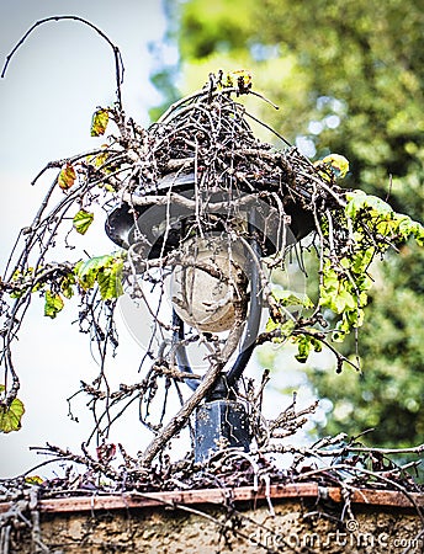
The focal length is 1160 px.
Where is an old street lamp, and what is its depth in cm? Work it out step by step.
Pixel: (212, 249)
Endpoints: (205, 94), (222, 446)
Apparent size = √((222 − 205)² + (446 − 94)²) = 352 px
Actual size ≈ 73.9 cm
Distance from the camera = focal length × actual size / apparent size = 1160 × 73.9 / 352 = 243.5 cm
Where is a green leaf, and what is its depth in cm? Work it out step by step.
Pixel: (291, 298)
Endpoints: (271, 293), (312, 303)
Apparent size = √((312 − 271)² + (303 − 293)²) = 42 px
Actual size ≈ 9.2 cm
Distance from the camera = focal length × actual size / apparent size = 1160 × 9.2 / 42 = 254.1 cm
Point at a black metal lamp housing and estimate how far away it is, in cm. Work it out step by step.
Pixel: (183, 233)
Endpoints: (192, 174), (229, 445)
Apparent size = √((229 − 192)² + (445 − 174)²) = 274 px
Actual size ≈ 57.5 cm
Distance from the camera = focal length × actual size / apparent size = 1160 × 57.5 / 274 = 243.4 cm
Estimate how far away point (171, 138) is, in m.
2.428
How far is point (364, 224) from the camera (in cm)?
247.1
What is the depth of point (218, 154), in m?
2.381
